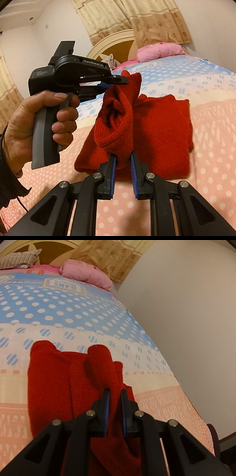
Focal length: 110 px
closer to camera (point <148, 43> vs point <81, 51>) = point <148, 43>
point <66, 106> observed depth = 12.6 cm
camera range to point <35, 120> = 10.7 cm
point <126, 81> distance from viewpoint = 19.4 cm
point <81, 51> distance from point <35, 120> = 202.7 cm
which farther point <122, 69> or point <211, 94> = point <122, 69>
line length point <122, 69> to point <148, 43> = 69.9 cm
